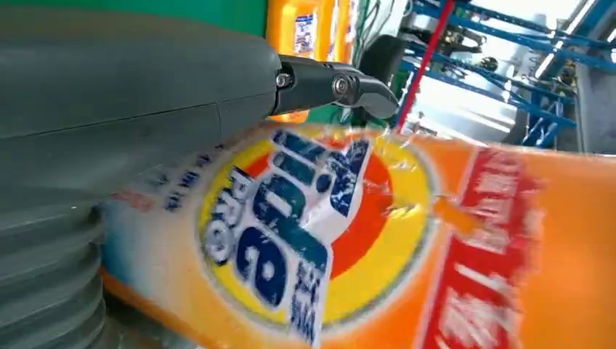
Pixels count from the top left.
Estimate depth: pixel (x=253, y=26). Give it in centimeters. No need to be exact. 43
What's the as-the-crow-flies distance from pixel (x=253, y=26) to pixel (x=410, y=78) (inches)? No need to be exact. 99
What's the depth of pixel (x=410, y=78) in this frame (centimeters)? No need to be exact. 268
